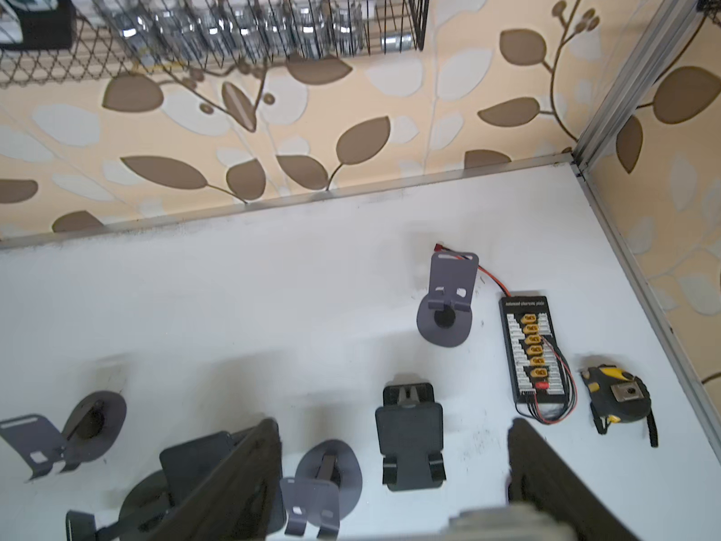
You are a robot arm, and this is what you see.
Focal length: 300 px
> Is the phone stand at (x=449, y=300) in excess of 91 cm from the lens?
No
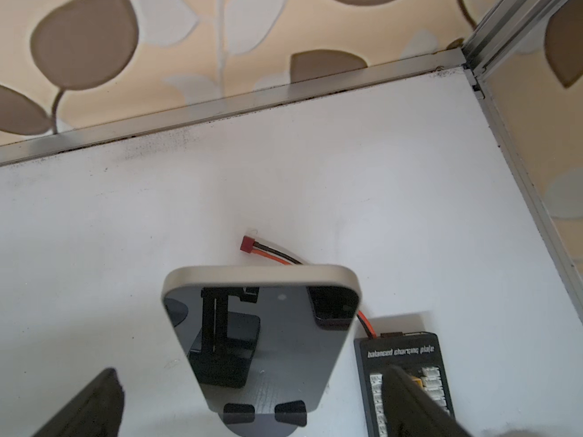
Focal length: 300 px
> Is the charging plate at (x=399, y=352) in excess of 12 cm from the lens?
Yes
